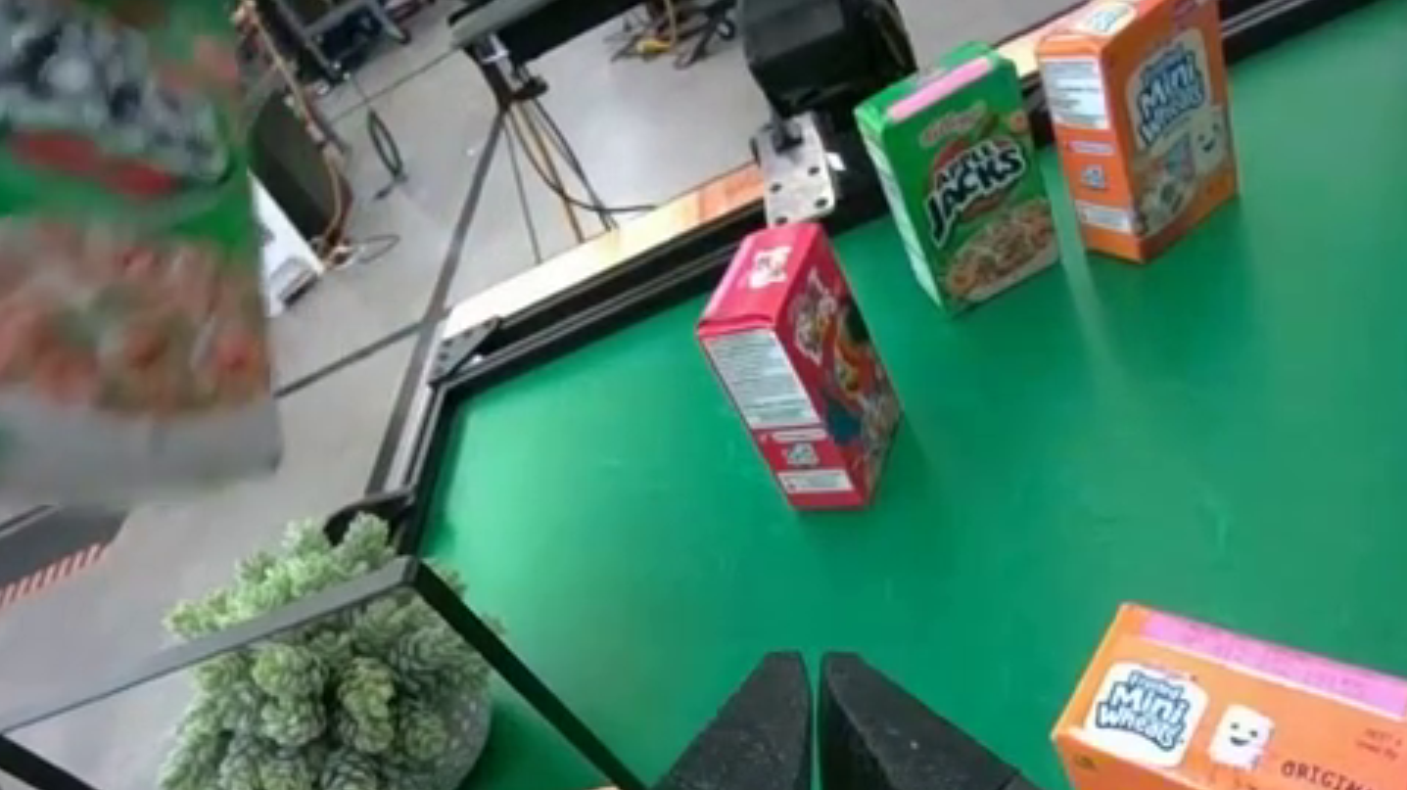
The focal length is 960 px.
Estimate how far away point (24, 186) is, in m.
0.154
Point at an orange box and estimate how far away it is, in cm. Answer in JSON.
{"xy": [1255, 753], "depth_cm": 19.5}
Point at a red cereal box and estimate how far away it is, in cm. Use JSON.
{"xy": [785, 339], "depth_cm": 40.5}
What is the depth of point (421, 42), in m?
5.210
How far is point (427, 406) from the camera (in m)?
0.734
